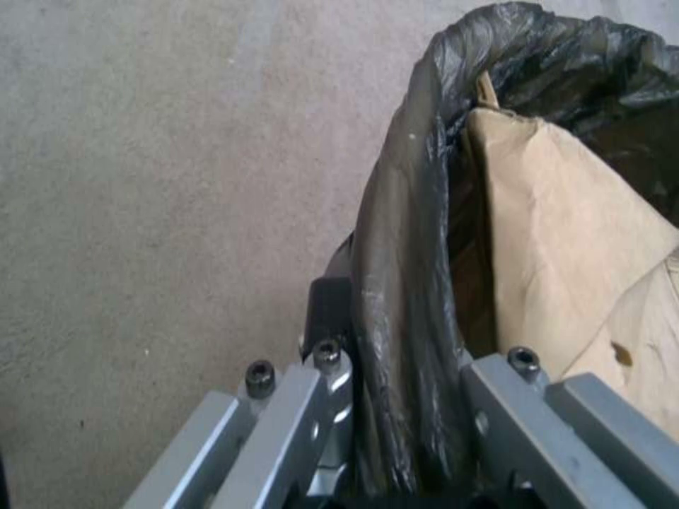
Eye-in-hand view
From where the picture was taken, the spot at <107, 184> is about 37.8 centimeters away.
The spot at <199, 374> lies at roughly 32.0 centimeters from the camera.
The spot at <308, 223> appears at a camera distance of 41.7 centimeters.
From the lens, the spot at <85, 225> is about 35.4 centimeters away.
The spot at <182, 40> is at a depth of 49.3 centimeters.
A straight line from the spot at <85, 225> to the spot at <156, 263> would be 8.0 centimeters long.
